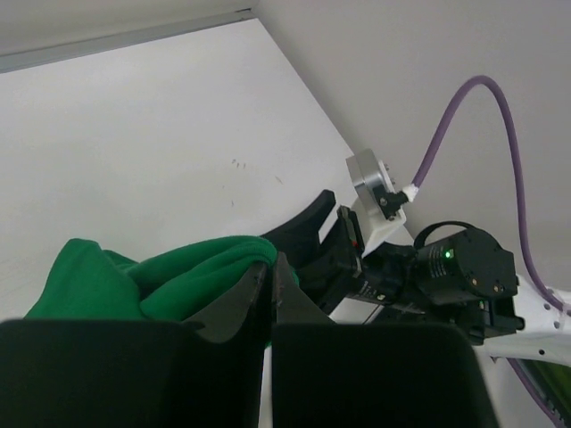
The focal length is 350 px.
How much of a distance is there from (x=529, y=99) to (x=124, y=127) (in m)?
0.690

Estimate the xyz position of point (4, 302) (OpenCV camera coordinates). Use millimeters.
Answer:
(-363, 110, 447)

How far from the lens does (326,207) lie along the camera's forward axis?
0.337m

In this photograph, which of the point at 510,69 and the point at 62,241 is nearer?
the point at 62,241

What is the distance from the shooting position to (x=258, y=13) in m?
0.863

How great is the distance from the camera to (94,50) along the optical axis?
0.619m

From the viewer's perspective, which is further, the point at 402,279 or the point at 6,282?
the point at 6,282

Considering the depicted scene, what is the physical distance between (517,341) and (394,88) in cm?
51.7

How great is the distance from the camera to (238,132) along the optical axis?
70.9cm

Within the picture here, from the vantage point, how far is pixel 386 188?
26.9cm

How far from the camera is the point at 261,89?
2.547 feet

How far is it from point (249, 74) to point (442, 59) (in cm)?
39.5

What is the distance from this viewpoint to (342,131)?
0.854m

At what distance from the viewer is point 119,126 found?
596mm

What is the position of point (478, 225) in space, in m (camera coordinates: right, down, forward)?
(0.419, 0.017, 0.756)

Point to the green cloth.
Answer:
[152,280]

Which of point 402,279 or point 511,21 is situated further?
point 511,21

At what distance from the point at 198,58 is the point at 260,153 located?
23.8 cm
